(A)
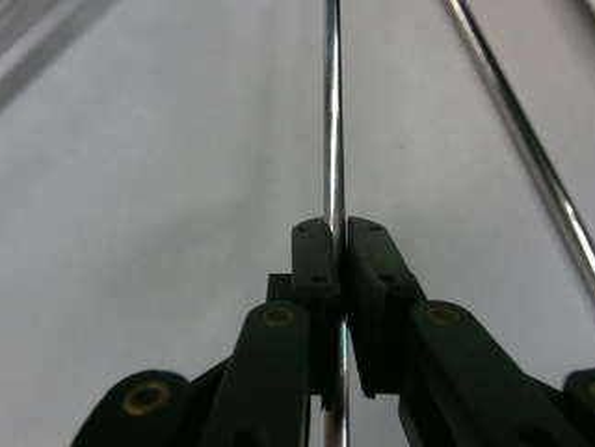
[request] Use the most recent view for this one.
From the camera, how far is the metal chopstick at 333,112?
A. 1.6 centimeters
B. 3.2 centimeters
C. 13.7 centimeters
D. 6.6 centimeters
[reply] C. 13.7 centimeters
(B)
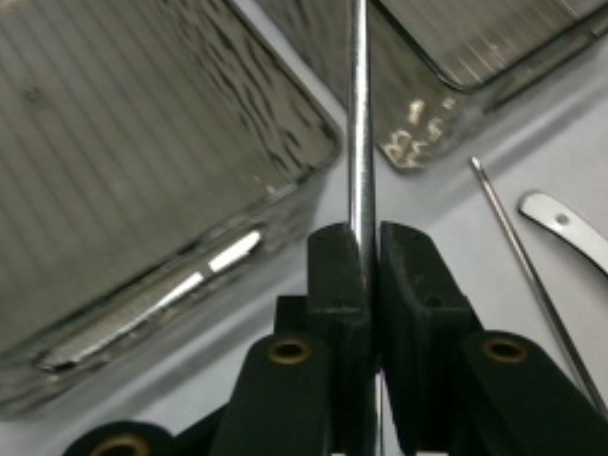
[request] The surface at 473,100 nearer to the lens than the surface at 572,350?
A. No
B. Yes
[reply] B. Yes
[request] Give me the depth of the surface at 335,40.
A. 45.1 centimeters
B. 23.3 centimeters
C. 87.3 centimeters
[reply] B. 23.3 centimeters
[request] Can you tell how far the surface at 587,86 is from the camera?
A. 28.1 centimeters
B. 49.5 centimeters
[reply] A. 28.1 centimeters
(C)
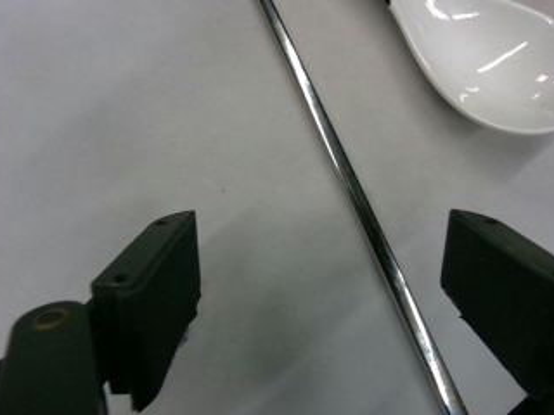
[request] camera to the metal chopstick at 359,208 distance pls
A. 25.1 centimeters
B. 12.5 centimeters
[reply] B. 12.5 centimeters
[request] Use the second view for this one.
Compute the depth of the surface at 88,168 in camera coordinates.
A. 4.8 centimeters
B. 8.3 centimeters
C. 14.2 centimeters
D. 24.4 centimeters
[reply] D. 24.4 centimeters
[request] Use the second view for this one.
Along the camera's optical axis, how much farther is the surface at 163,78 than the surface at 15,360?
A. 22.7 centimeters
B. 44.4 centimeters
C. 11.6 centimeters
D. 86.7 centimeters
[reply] C. 11.6 centimeters
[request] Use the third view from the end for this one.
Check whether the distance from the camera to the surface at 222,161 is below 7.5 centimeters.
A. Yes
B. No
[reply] B. No
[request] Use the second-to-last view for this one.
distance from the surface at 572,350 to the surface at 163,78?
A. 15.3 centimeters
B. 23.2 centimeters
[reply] B. 23.2 centimeters
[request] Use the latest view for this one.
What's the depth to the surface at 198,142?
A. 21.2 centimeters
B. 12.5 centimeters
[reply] B. 12.5 centimeters
